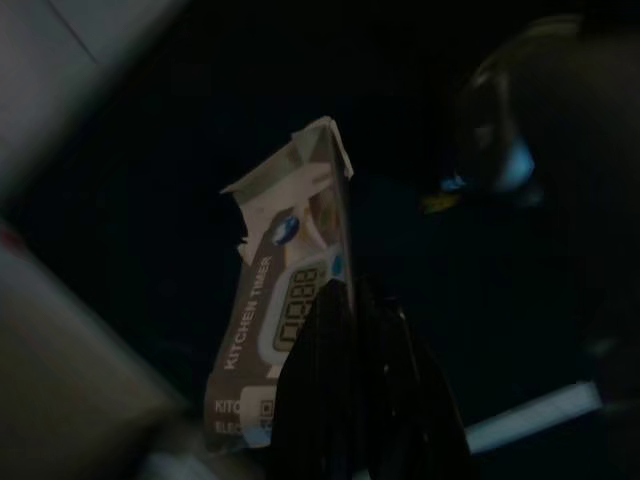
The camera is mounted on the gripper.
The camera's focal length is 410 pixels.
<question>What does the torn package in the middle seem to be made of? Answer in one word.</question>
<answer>Cardboard</answer>
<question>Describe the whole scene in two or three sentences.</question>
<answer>The photo is dark and partly blurred, with a torn printed package near the middle and the black tips of what looks like a gripper in front of it. Around it are dim, hard-to-identify shapes, including a pale strip at the lower right and something shiny with a bluish glint at the upper right. Pale surfaces show along the left side.</answer>
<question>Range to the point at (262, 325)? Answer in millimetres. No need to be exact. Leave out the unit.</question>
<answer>137</answer>
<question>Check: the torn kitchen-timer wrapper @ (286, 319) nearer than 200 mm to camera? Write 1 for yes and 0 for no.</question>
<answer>1</answer>
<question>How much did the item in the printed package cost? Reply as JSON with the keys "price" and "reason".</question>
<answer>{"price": null, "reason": "The photo can't show what it cost, and no price can be read on the package."}</answer>
